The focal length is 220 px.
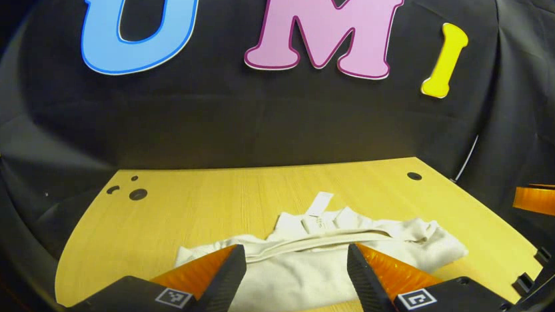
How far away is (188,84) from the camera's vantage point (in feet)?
1.33

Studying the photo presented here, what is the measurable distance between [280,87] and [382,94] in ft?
0.87

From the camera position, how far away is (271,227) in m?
0.41

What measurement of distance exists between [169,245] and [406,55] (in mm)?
700

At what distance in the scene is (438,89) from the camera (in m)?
0.47

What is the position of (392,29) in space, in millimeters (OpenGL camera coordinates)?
(243, 318, -339)

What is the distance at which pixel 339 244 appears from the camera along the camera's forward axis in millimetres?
342

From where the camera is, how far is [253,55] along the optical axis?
0.38m

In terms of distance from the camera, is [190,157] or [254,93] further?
[190,157]

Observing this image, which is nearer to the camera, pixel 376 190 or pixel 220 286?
pixel 220 286

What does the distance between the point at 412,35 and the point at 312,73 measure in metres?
0.28

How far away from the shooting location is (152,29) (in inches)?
11.43

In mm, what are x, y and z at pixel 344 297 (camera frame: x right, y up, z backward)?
(92, -240, -240)

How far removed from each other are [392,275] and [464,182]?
2.936ft

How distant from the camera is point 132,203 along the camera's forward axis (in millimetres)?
433

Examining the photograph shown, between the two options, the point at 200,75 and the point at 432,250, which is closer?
the point at 432,250

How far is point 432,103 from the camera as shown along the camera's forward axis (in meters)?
0.50
